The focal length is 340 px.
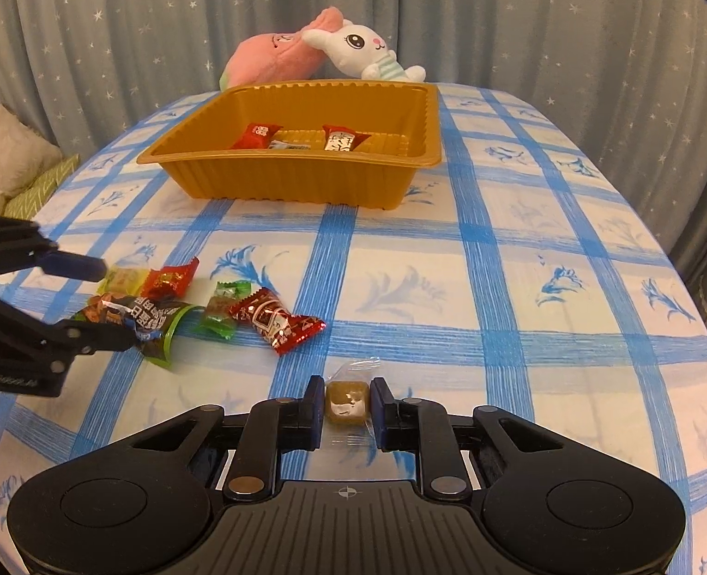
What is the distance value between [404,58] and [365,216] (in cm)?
59.0

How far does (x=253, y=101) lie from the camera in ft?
1.308

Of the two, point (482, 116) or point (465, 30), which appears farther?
point (465, 30)

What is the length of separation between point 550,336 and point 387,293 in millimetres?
113

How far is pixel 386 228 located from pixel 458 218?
6.5 cm

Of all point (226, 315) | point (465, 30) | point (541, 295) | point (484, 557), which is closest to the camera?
point (484, 557)

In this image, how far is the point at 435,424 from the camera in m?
0.079

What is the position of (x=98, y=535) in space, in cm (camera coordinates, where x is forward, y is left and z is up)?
(3.2, 4.1, -3.9)

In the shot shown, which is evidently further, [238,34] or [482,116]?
[238,34]

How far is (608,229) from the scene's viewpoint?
0.279 m

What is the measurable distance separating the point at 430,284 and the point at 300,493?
0.193 meters

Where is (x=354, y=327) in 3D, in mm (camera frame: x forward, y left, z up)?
(209, -1, -24)

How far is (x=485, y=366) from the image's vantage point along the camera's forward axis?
185mm

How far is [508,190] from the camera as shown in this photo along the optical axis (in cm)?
32.0

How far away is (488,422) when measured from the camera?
0.254 ft

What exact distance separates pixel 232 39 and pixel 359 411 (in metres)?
0.873

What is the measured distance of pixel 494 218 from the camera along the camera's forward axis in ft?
0.937

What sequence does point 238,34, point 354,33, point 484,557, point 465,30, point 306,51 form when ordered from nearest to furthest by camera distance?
point 484,557 → point 354,33 → point 306,51 → point 465,30 → point 238,34

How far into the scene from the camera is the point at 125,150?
45.8 cm

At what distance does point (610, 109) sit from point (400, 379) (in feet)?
3.234

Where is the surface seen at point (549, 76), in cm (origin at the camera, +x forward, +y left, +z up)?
(61.8, -47.1, 51.4)

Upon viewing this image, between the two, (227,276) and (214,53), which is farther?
(214,53)

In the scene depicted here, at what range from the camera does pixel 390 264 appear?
0.807 feet
